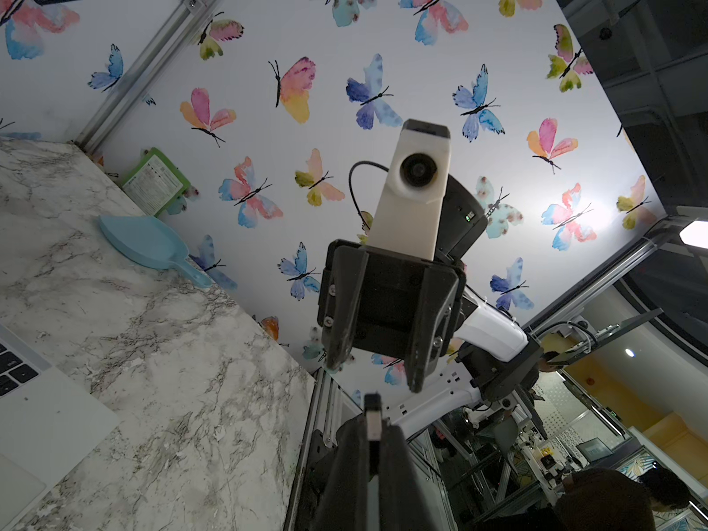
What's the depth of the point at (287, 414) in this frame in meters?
0.620
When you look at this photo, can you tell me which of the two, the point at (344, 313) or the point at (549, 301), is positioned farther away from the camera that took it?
point at (549, 301)
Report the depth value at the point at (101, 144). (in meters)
0.710
